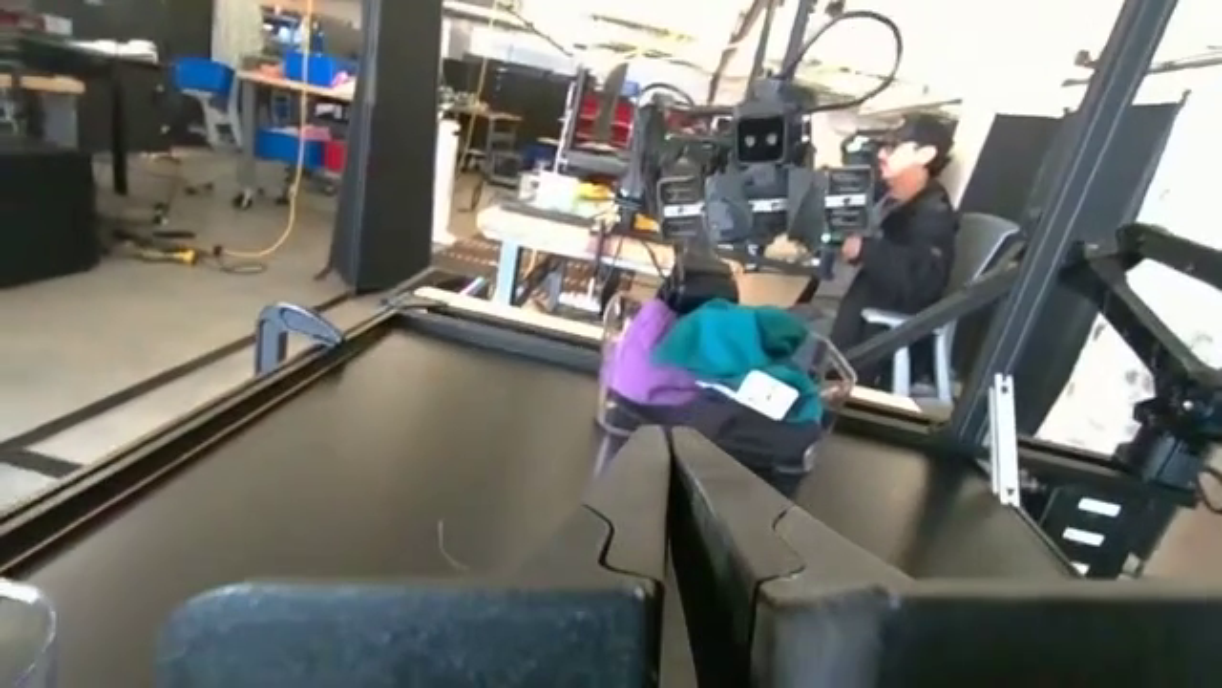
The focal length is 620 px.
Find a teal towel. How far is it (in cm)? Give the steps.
Pixel: (728, 341)
Endpoints: (679, 318), (810, 376)
Size in pixels = √((810 - 679)² + (376 - 318)²) = 143 px
Actual size ≈ 14.5 cm
Distance from the camera = focal length · actual size / size in pixels = 620 · 14.5 / 143 = 62.9 cm
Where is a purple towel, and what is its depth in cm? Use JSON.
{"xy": [655, 385], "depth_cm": 62.5}
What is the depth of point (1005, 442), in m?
0.69
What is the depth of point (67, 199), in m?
3.20
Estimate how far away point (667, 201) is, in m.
0.56
